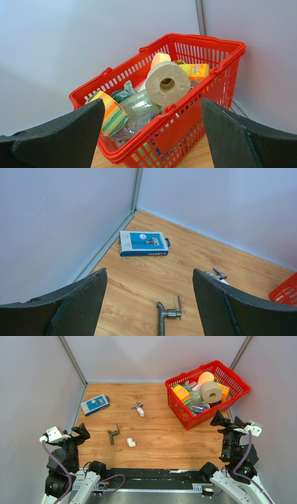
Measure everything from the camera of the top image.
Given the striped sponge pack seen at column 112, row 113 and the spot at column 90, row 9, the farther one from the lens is the spot at column 90, row 9.
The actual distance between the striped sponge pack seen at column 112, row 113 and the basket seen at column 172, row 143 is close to 6.5 in.
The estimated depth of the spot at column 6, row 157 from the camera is 2.2 in.
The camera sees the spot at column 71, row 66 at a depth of 28.5 in.
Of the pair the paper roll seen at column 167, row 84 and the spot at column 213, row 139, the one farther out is the paper roll seen at column 167, row 84.
